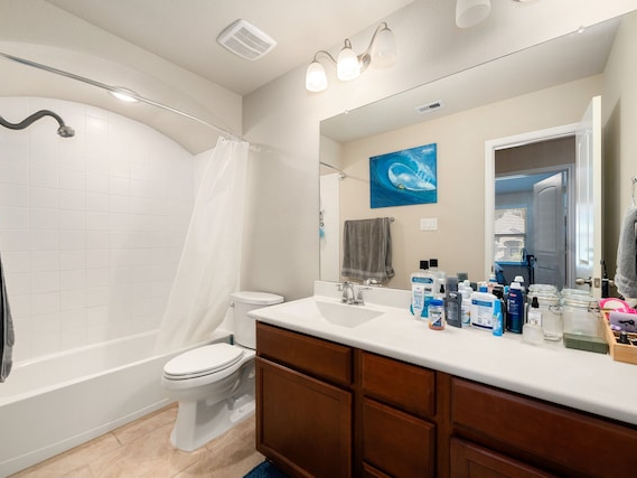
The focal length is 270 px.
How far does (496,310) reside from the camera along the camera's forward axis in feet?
3.40

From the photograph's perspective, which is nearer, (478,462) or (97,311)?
(478,462)

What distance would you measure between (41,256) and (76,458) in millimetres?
1340

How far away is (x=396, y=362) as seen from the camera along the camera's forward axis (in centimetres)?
92

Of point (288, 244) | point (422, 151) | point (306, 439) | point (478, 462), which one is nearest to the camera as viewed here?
point (478, 462)

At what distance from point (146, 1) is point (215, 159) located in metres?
0.91

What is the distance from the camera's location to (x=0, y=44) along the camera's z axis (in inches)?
53.9

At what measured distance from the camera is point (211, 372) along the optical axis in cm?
158

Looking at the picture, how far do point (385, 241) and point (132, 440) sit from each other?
6.26ft

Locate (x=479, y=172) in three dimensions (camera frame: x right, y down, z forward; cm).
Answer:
(77, -31, 128)

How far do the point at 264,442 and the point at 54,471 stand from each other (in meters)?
1.09

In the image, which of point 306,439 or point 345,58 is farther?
point 345,58

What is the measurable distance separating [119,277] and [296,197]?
5.55 ft

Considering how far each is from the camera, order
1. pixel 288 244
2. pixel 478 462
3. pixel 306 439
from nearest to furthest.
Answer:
pixel 478 462 < pixel 306 439 < pixel 288 244

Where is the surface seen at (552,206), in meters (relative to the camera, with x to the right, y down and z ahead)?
(0.96, -0.13, 1.10)

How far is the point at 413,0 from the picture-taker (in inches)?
56.1

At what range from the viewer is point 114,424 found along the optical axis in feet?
5.69

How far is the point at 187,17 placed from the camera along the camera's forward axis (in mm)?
1565

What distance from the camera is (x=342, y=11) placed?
1517 millimetres

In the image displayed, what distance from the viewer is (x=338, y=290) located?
176cm

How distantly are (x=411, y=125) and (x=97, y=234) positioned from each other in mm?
2482

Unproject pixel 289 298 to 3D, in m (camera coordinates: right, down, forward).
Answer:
(-0.21, 0.44, 2.05)

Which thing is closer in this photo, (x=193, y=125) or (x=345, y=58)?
(x=345, y=58)
